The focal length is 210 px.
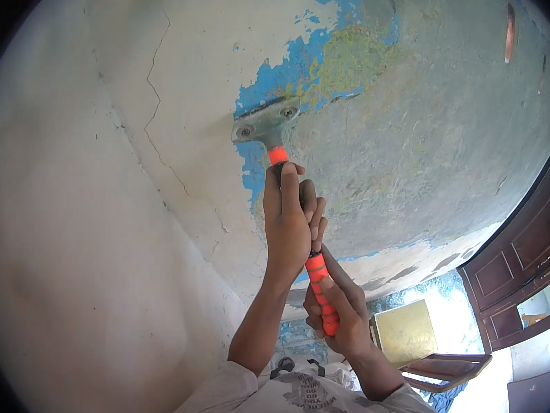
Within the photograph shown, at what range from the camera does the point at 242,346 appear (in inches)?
11.34

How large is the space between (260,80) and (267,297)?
0.282m

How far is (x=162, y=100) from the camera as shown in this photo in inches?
9.31

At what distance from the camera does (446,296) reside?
1.352m

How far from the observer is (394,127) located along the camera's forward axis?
312 millimetres

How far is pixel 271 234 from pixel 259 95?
18.6 cm

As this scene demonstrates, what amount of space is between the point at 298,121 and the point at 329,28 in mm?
150

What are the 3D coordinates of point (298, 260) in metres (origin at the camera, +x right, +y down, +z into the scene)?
(0.025, 0.059, 0.227)

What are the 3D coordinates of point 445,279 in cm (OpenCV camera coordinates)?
(160.5, 67.7, 143.3)

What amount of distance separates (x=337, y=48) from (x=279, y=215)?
23.2cm

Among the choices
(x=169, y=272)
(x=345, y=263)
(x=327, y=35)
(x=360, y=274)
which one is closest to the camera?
(x=327, y=35)

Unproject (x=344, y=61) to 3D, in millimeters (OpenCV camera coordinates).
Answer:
(91, -198, 228)

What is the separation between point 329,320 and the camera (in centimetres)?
23.4

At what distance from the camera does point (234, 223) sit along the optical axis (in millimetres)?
460

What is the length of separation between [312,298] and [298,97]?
264mm

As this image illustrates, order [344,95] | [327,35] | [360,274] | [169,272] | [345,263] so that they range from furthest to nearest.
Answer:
1. [360,274]
2. [345,263]
3. [169,272]
4. [344,95]
5. [327,35]

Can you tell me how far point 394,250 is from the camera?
27.82 inches

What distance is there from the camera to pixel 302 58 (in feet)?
0.737

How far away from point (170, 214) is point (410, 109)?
1.652 feet

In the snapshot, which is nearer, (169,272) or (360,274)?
(169,272)

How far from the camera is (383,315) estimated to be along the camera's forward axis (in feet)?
3.361

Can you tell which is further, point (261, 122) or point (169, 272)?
point (169, 272)

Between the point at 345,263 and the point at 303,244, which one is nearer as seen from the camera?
the point at 303,244
